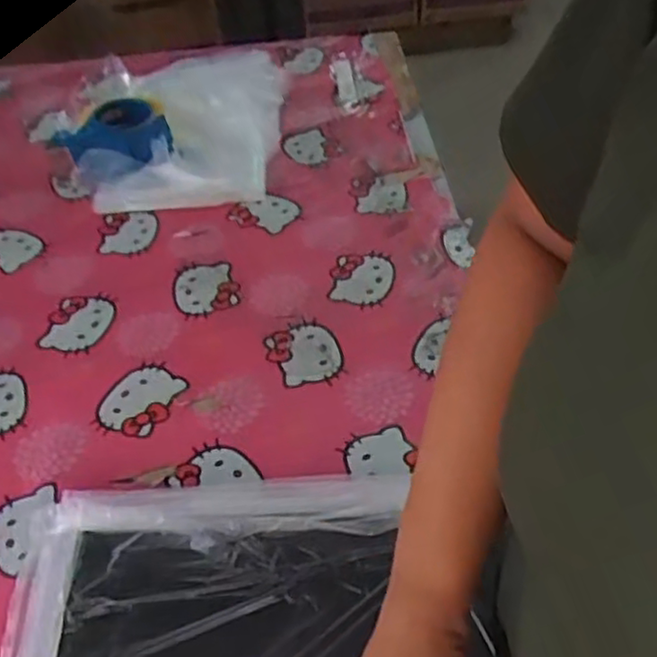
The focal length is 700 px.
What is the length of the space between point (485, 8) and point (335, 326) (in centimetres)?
203.1

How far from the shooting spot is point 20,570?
0.578 m

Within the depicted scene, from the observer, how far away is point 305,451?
63.1 cm

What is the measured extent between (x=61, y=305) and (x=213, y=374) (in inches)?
8.15

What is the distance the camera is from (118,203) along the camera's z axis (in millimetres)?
868

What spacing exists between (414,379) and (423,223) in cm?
23.4

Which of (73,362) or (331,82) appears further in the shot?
(331,82)

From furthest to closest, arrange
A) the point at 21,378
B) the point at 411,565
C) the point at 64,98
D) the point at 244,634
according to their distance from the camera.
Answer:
1. the point at 64,98
2. the point at 21,378
3. the point at 244,634
4. the point at 411,565

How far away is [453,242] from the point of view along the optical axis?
2.673 ft

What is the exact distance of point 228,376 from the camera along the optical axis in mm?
700

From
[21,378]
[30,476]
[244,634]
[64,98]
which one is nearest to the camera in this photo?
[244,634]

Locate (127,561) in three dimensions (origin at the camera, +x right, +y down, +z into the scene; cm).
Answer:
(-16.1, 18.7, 55.9)

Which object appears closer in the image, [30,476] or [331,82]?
[30,476]

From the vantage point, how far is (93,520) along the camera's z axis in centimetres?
57.1

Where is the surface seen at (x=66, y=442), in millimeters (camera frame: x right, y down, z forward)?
(-246, 107, 655)

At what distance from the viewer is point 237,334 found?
0.748 m

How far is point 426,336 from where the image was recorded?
729 millimetres

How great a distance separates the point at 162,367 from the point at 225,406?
87mm

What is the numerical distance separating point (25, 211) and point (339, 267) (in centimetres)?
40.9

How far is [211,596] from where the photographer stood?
541 mm

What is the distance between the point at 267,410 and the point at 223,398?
1.78 inches

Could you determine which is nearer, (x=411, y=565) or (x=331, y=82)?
(x=411, y=565)

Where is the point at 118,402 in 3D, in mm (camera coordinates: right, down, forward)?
(-206, 73, 685)
